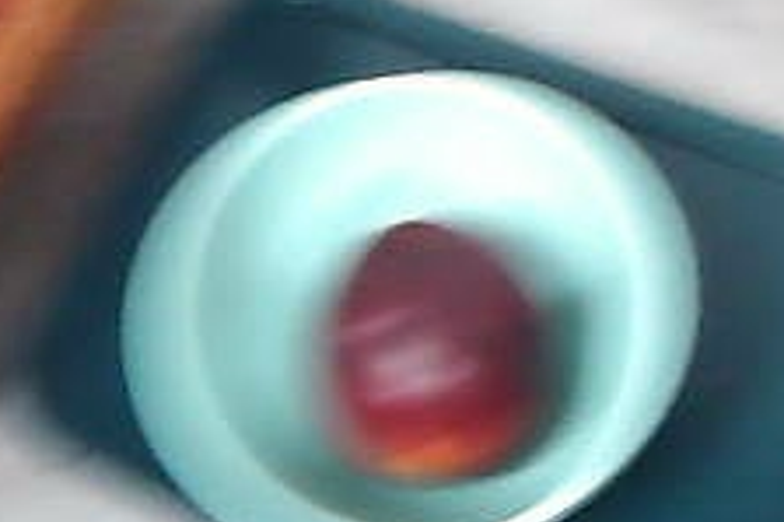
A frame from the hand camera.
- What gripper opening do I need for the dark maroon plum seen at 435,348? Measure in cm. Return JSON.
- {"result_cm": 4.8}
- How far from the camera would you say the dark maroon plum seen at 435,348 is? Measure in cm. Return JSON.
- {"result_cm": 35.1}
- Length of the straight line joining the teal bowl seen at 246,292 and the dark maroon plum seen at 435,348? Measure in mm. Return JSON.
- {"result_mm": 61}
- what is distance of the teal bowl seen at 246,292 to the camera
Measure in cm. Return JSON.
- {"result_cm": 39.0}
